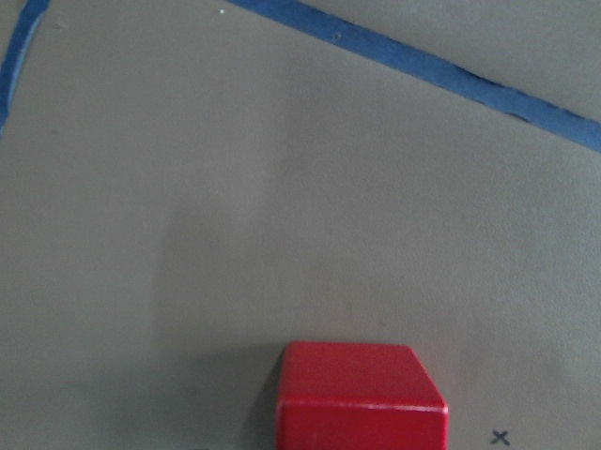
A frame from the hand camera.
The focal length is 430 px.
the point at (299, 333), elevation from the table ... 0.000 meters
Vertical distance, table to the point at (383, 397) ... 0.048 meters
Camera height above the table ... 0.173 meters
